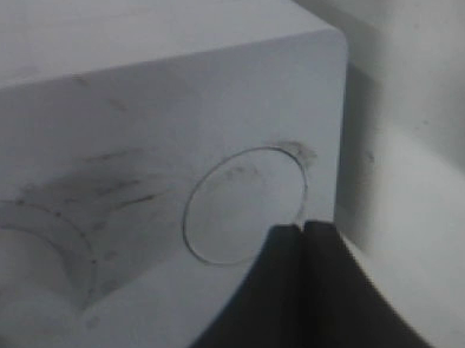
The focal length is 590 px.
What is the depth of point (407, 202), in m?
0.17
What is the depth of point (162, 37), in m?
0.13
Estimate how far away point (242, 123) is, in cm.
14.1
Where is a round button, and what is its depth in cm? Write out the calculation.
Location: (246, 205)
Endpoints: (189, 249), (296, 160)
Size in pixels = sqrt((296 - 189)**2 + (249 - 160)**2) = 139 px
Real size ~ 3.5 cm
Depth = focal length * real size / size in pixels = 590 * 3.5 / 139 = 14.9 cm
